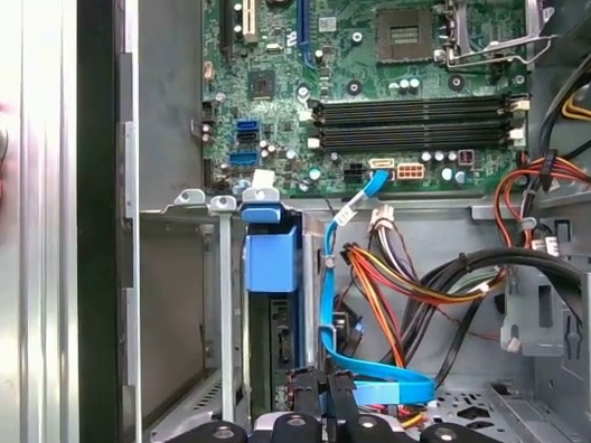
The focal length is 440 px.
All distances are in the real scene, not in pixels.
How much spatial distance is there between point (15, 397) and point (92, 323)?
274 millimetres

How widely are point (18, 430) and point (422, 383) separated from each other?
38.2cm

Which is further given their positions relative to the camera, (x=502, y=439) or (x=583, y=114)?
(x=583, y=114)

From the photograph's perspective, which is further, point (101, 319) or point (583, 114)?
point (583, 114)

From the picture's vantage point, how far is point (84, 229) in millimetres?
196

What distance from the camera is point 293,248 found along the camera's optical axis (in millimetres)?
204

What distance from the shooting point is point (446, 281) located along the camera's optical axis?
0.938 feet

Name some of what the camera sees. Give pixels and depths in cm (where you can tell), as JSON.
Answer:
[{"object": "blue rail", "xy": [271, 252], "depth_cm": 20.2}, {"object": "flat blue cable", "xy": [382, 393]}]

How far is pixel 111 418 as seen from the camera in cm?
19.1

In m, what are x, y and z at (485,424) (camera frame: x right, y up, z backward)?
(0.118, -0.127, -0.272)

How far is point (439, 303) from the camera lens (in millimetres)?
270

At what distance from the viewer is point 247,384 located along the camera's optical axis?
8.13 inches

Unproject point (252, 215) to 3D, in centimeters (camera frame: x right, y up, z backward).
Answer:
(-1.9, 0.3, -19.7)

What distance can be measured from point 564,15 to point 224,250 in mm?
260

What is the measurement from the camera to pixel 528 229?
29.0 cm

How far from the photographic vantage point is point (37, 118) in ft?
1.289

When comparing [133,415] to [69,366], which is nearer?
[133,415]

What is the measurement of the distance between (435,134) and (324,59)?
4.04 inches
